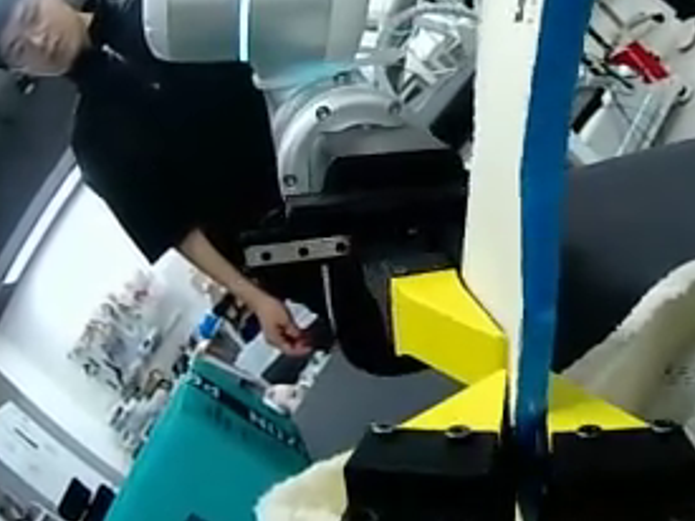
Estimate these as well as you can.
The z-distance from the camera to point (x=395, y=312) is 16cm.
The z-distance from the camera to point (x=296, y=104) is 33cm.
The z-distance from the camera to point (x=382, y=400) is 46cm.
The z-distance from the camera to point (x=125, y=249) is 425cm.
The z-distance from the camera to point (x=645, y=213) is 28cm.
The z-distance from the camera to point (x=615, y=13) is 262cm.
